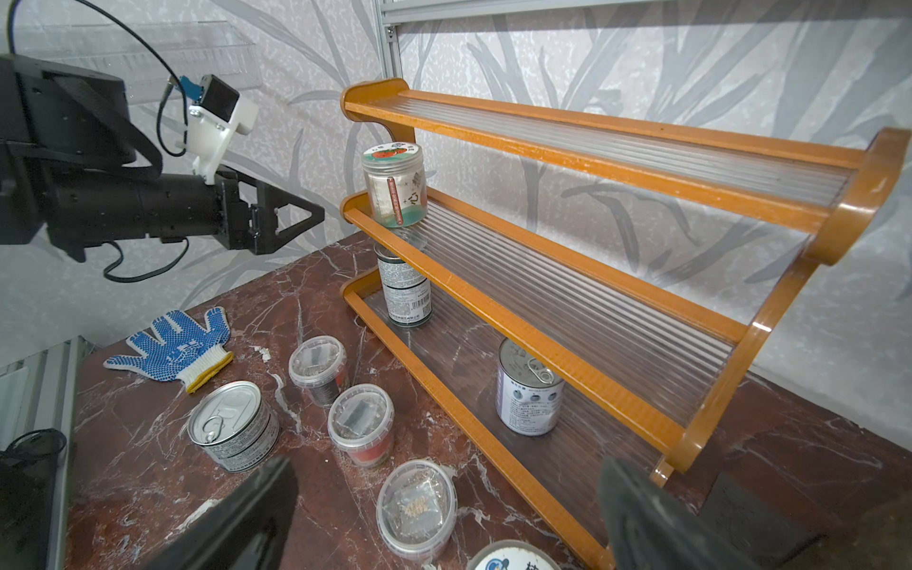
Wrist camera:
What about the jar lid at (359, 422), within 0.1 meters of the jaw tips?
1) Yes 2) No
2
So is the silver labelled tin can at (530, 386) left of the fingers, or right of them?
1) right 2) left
1
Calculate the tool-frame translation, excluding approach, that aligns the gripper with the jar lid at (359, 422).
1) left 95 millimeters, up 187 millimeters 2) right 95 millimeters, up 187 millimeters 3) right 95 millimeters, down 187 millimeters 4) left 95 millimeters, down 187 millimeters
4
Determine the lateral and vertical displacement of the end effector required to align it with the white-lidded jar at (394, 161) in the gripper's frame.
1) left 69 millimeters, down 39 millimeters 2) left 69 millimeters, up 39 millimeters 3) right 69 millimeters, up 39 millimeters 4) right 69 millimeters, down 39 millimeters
2
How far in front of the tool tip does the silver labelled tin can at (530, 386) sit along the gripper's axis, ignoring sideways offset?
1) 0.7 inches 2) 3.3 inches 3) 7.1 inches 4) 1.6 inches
3
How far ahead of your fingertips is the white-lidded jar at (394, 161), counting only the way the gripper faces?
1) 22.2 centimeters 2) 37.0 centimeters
2
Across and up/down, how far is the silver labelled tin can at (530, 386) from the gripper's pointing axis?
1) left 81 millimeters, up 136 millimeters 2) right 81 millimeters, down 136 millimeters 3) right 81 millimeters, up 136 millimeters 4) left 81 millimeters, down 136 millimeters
2
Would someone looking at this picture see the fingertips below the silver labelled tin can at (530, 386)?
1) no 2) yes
2
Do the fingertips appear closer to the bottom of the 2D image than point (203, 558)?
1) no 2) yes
1
